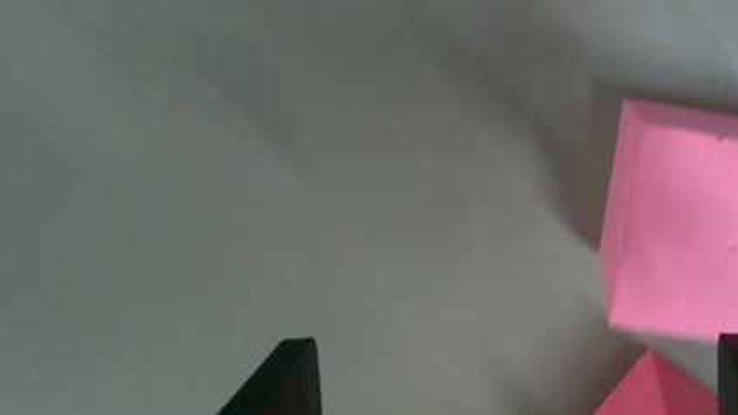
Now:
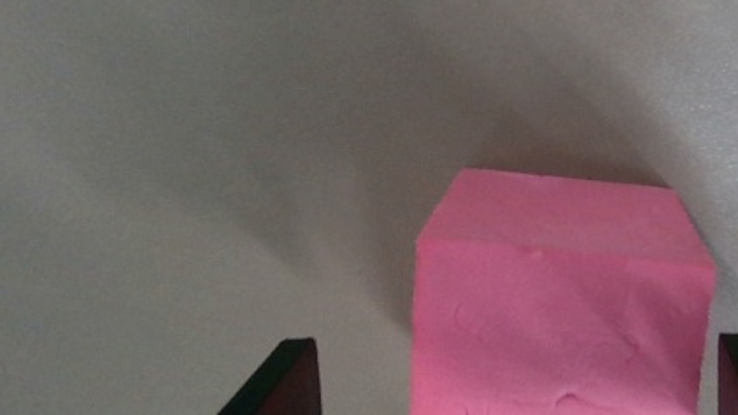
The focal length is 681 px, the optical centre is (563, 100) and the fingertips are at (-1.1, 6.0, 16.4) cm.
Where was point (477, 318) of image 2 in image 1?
[677, 185]
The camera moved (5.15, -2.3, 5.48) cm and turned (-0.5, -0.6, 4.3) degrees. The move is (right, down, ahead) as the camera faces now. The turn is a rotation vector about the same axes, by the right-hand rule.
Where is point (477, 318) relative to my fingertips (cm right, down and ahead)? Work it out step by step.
In image 1: (677, 185)
Lens distortion: small
With the camera's turn undone = (677, 185) rotated by (0.5, 0.6, -4.3) degrees = (690, 170)
Disparity in x = 690 - 477 = 213 px
Pixels from centre = 690 - 563 = 127 px
Depth = (focal length * move right - pixels from centre * move ahead) / disparity = (681 * 5.15 - 127 * 5.48) / 213 = (3507.15 - 695.96) / 213 = 2811.19 / 213 = 13.2 cm
Right of the camera = (x - centre x) * depth / focal length = (477 - 563) * 13.2 / 681 = -1.7 cm
Down from the camera = (y - centre y) * depth / focal length = (318 - 100) * 13.2 / 681 = 4.2 cm
From the fingertips = (right, down, depth) - fingertips = (-1.7, 4.2, 13.2) - (-1.1, 6.0, 16.4) = (-0.6, -1.8, -3.2) cm
Is that point where the fingertips would close? no
